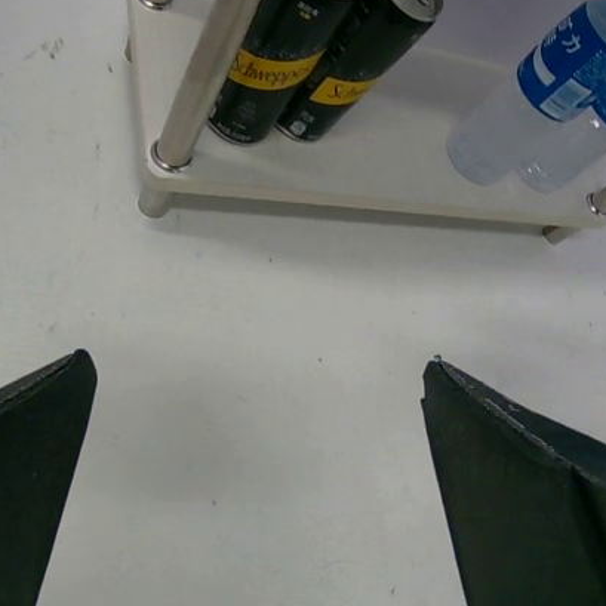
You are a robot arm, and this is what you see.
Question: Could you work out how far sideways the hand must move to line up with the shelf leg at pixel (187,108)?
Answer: It comes to 2.2in to the left.

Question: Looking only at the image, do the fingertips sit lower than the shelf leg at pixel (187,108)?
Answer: Yes.

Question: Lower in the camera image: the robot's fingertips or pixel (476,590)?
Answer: Pixel (476,590) is lower in the camera image.

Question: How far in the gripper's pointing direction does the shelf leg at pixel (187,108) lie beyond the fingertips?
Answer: 9.5in in the pointing direction.

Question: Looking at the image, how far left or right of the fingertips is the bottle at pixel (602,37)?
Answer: It comes to 9.1in to the right.

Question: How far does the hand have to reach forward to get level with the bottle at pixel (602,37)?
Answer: 12.9in ahead.

